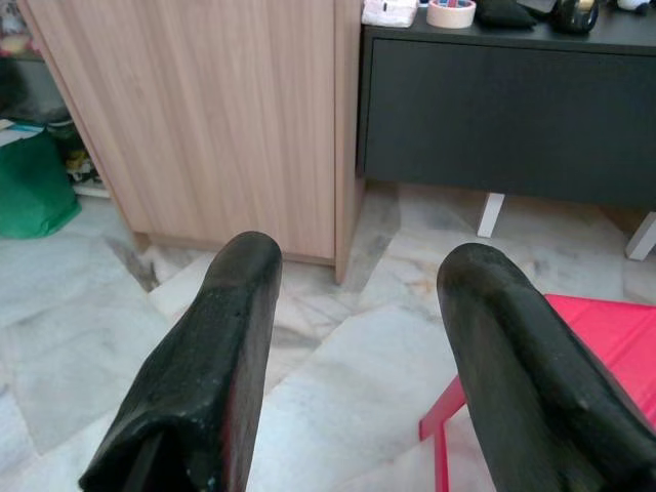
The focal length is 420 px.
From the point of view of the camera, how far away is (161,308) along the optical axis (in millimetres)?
1010

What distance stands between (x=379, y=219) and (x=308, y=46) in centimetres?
66.5

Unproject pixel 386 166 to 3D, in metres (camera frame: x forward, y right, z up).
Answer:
(0.987, 0.135, 0.188)

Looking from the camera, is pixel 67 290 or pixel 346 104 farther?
pixel 67 290

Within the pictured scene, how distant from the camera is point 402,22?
781 millimetres

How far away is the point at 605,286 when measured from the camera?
1.061 metres

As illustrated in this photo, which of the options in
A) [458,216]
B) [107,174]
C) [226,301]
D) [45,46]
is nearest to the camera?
[226,301]

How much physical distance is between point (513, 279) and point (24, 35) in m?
1.451

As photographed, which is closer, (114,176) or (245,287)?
(245,287)

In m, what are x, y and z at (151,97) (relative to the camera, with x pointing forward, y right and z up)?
(0.800, -0.347, 0.287)

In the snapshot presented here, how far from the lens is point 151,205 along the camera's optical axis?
39.55 inches

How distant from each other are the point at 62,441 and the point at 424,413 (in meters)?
0.703

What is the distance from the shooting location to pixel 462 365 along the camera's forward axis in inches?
3.75

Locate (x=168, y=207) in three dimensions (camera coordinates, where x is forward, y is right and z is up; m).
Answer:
(0.998, -0.389, 0.092)

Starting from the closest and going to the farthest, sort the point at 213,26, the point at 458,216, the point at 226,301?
the point at 226,301 < the point at 213,26 < the point at 458,216

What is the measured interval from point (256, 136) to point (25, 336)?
724 mm

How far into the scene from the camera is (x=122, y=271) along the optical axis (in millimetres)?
1103

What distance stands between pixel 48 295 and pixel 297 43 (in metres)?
0.890

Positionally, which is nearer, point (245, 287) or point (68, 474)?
point (245, 287)

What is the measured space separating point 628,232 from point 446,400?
3.018ft

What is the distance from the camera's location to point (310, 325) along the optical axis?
97.9 cm

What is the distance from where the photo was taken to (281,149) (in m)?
0.820

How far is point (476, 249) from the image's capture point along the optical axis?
101 millimetres
